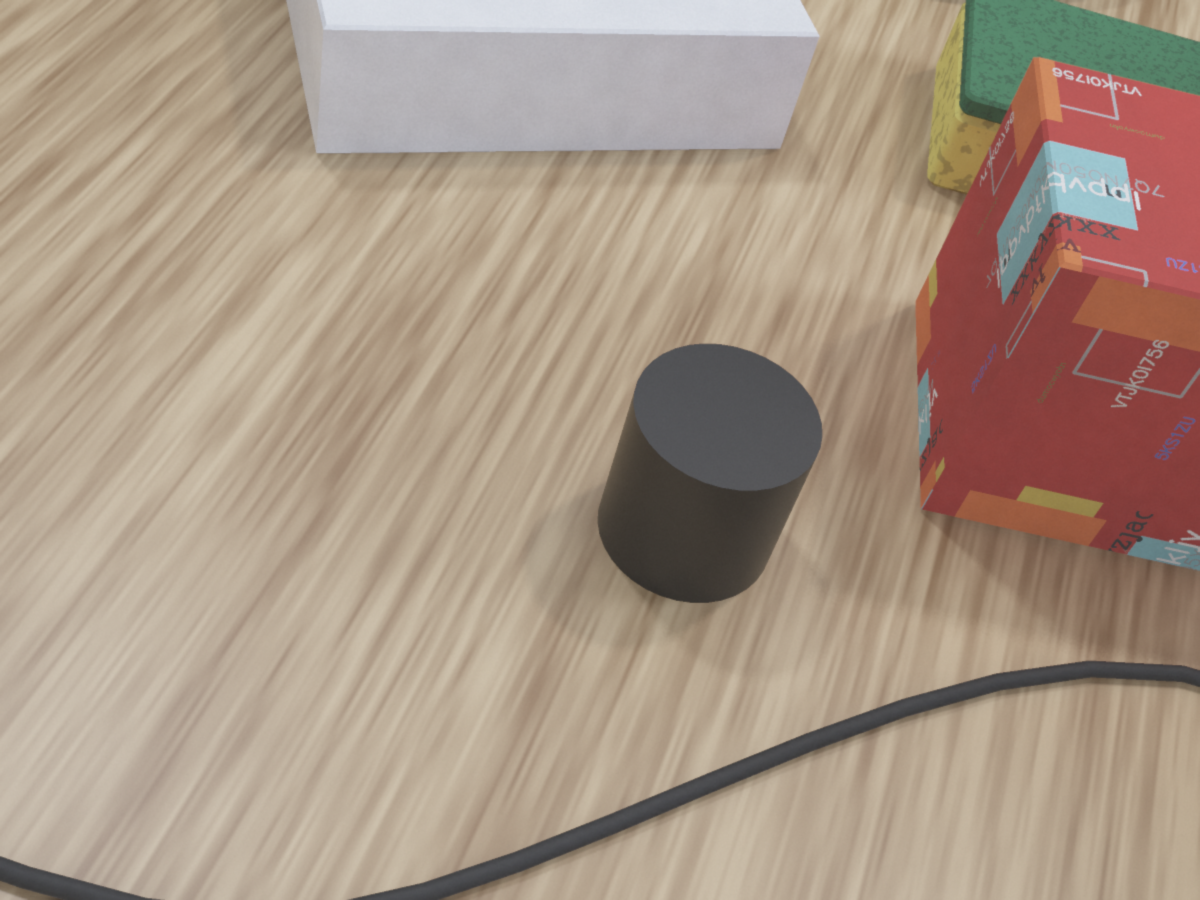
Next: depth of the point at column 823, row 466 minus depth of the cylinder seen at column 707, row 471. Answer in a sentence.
The camera's distance to the point at column 823, row 466 is greater than its distance to the cylinder seen at column 707, row 471 by 6 centimeters.
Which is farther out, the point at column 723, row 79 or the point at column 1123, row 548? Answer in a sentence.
Comparing the point at column 1123, row 548 and the point at column 723, row 79, the more distant object is the point at column 723, row 79.
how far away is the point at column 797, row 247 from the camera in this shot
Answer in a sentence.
The distance between the camera and the point at column 797, row 247 comes out to 38 centimeters.
